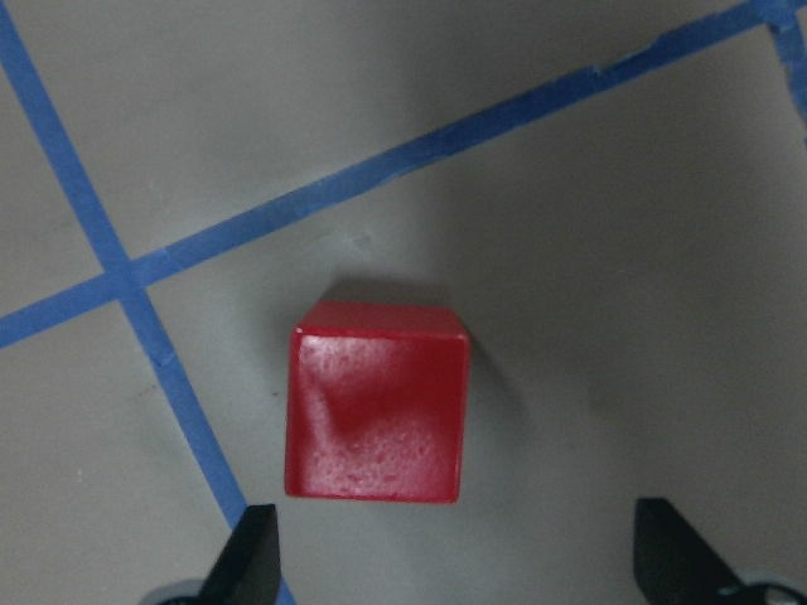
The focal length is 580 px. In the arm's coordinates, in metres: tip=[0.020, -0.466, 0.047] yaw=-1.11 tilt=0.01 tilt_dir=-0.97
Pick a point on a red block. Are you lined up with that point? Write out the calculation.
Red block: at (376, 371)
Going straight down, the gripper lands at: (450, 506)
Error right in the image ≈ -0.020 m
Error up in the image ≈ 0.039 m
Image right, in the arm's axes = (cos(yaw), sin(yaw)) = (cos(-1.11), sin(-1.11)) = (0.445, -0.896)
Image up, in the arm's axes = (-sin(yaw), cos(yaw)) = (0.896, 0.445)
Move = error right · image right + error up · image up = -0.020 · (0.445, -0.896) + 0.039 · (0.896, 0.445) = (0.026, 0.035) m
New position = tip + move = (0.020, -0.466) + (0.026, 0.035) = (0.046, -0.431) m
Length of the move = √(0.026² + 0.035²) = 0.044 m
Lined up (within 0.02 m)? 0.044 ≥ 0.02, so no
